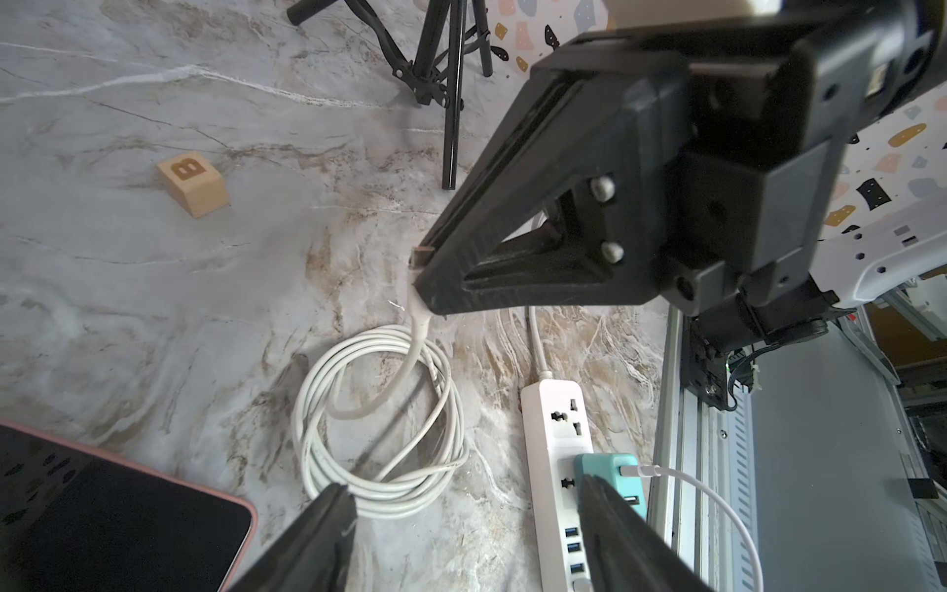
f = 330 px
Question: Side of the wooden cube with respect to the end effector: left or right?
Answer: For the wooden cube, it's left.

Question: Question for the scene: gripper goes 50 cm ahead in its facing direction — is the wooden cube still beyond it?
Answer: No

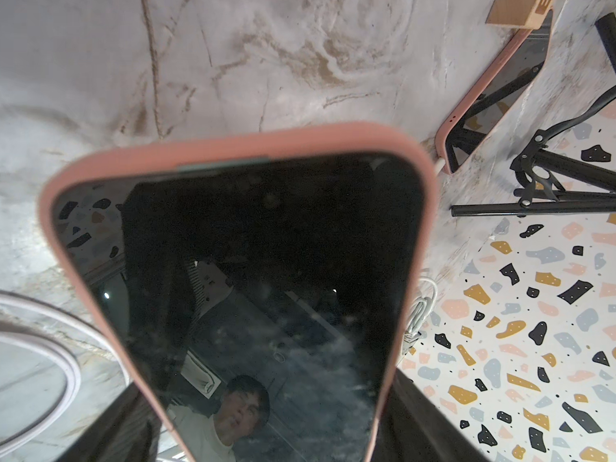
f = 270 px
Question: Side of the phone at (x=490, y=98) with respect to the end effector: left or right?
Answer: For the phone at (x=490, y=98), it's right.

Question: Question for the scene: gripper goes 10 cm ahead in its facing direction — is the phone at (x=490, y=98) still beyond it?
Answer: Yes

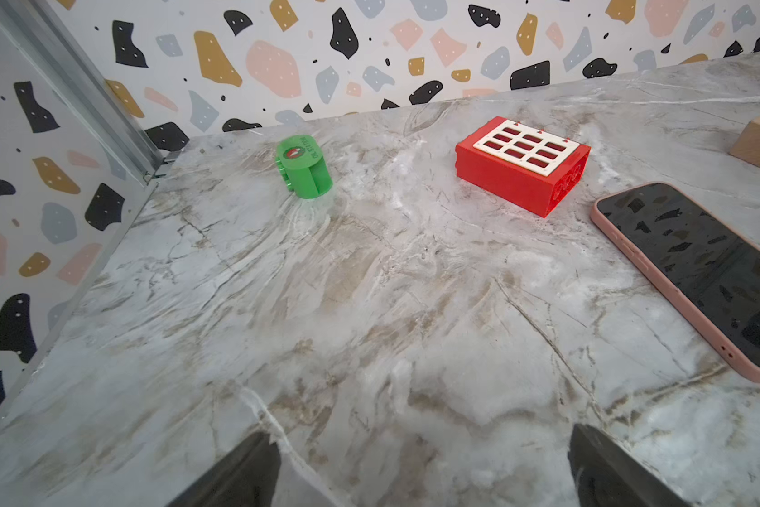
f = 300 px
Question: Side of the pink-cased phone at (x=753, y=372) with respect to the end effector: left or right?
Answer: For the pink-cased phone at (x=753, y=372), it's right.

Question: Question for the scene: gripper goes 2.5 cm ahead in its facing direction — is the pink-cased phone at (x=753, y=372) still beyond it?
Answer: Yes

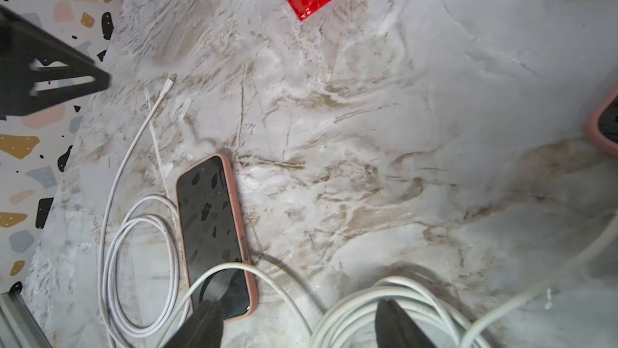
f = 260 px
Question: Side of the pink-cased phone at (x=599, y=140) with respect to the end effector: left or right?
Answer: For the pink-cased phone at (x=599, y=140), it's right.

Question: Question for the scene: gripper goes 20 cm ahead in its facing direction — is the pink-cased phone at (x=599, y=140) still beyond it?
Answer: No

